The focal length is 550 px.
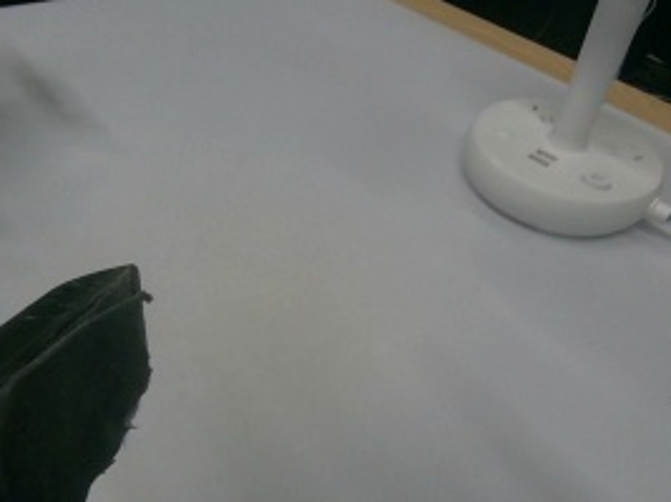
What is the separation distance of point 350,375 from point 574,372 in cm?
10.1

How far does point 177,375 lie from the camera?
0.229m

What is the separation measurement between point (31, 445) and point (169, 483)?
15.0 cm

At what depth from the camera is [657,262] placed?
29.8cm

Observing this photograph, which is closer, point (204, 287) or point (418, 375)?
point (418, 375)

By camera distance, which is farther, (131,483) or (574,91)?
(574,91)

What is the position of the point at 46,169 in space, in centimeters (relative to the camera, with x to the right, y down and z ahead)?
(-16.9, -4.8, 32.5)

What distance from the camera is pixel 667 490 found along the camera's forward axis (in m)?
0.203

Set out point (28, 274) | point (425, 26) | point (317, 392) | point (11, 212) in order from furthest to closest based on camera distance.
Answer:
1. point (425, 26)
2. point (11, 212)
3. point (28, 274)
4. point (317, 392)

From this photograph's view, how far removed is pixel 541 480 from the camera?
204mm

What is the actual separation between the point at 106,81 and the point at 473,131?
0.266 m

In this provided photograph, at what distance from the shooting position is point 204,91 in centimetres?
40.2

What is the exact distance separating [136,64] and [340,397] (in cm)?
32.6

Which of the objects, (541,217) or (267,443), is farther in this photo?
(541,217)

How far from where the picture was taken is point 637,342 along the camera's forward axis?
0.256 m

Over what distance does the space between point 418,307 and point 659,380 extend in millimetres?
113

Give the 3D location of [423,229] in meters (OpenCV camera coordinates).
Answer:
(0.050, -0.012, 0.306)

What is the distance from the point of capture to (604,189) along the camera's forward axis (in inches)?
11.56

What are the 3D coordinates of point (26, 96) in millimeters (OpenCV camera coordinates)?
(-212, -106, 381)

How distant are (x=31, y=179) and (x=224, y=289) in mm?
145

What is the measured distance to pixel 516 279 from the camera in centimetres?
28.2

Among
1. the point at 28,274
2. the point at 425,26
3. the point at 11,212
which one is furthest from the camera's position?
the point at 425,26

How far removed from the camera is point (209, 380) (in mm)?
228
